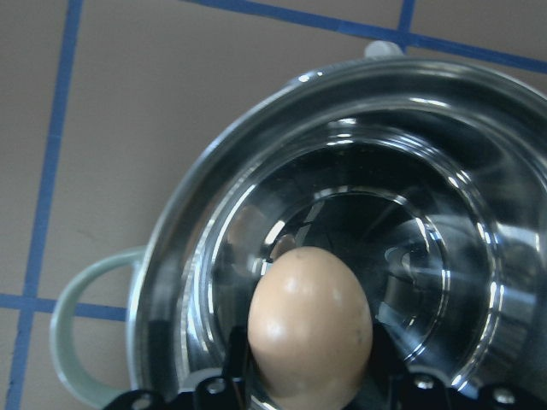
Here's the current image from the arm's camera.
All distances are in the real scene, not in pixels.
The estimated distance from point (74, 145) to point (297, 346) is 9.3 inches.
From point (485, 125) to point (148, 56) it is 9.0 inches.
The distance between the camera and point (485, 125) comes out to 8.0 inches.
